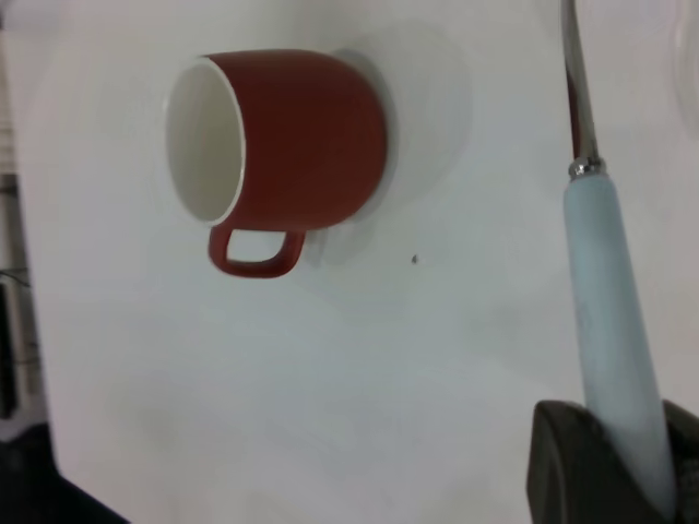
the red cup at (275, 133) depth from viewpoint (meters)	0.294
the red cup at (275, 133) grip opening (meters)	0.110
